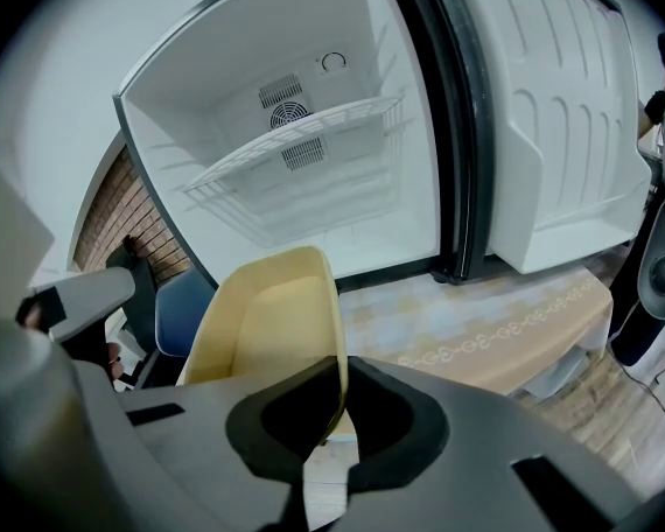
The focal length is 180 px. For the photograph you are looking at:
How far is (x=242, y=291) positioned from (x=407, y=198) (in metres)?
0.306

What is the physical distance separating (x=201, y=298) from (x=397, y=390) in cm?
71.8

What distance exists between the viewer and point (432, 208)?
214mm

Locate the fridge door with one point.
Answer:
[551,128]

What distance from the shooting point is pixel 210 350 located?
14.2cm

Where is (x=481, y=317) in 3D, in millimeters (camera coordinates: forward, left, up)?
(186, -198, -69)

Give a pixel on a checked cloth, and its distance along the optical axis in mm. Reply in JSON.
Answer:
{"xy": [482, 327], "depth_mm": 176}

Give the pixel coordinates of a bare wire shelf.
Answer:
(299, 128)

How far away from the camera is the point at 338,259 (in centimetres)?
32.6

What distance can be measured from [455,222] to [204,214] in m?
0.407

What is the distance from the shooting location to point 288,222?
1.498ft

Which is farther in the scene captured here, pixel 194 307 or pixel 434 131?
pixel 194 307

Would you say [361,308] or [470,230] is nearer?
[470,230]

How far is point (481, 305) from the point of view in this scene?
0.198 metres

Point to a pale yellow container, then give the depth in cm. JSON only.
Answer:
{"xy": [268, 327], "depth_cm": 16.5}

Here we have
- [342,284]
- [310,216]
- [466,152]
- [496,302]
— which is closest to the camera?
[466,152]

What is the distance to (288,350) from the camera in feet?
0.482

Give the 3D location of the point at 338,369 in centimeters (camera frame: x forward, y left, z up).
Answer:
(9.4, -0.3, -6.1)

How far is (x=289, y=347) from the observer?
5.84 inches

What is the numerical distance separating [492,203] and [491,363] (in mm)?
179

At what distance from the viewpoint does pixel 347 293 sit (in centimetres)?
31.9
